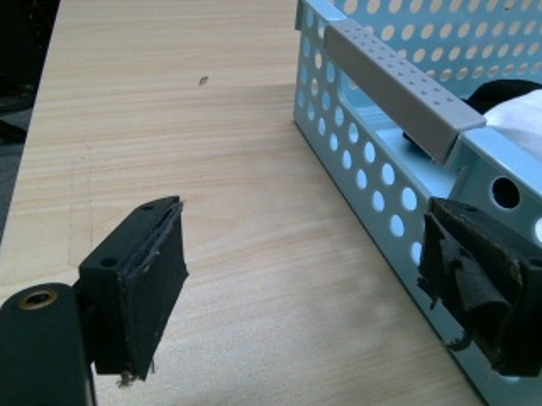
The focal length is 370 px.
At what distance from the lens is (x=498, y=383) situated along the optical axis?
4.17 inches

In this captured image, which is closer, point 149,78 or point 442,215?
point 442,215

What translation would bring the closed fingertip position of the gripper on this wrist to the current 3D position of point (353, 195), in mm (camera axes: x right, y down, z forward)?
(31, -10, 73)

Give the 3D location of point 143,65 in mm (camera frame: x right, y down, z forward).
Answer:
(-100, -108, 285)

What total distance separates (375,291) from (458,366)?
4.1 cm

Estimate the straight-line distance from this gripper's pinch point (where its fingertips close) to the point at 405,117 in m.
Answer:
0.045

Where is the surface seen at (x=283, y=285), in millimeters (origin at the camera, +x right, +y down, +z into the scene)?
(6, 35, 158)

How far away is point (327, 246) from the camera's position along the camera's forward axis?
175mm

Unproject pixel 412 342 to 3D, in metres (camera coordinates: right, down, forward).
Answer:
(0.056, 0.055, 0.145)

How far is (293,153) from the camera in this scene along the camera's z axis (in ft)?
0.736

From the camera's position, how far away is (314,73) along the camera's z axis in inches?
7.71

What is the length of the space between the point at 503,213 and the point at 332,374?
83 mm

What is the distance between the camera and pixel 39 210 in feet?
0.566

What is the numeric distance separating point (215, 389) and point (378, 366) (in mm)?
60

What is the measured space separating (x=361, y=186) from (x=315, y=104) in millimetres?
58

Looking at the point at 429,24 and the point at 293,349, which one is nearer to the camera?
the point at 293,349

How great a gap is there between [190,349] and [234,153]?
119 mm

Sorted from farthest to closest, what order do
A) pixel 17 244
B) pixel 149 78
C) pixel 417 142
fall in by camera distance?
pixel 149 78 → pixel 17 244 → pixel 417 142

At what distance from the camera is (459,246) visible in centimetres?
8.1

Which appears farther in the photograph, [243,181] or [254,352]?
[243,181]

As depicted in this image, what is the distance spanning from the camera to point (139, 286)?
0.231ft

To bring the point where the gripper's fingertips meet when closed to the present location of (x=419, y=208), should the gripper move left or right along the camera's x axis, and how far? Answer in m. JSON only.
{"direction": "right", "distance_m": 0.042}

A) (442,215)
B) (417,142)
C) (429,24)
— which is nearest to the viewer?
(442,215)

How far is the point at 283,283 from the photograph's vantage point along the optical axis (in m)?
0.158

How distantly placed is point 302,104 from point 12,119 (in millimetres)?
1414

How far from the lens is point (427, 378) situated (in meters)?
0.135

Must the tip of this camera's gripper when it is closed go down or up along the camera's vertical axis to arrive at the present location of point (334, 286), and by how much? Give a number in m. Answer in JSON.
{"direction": "down", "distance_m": 0.030}
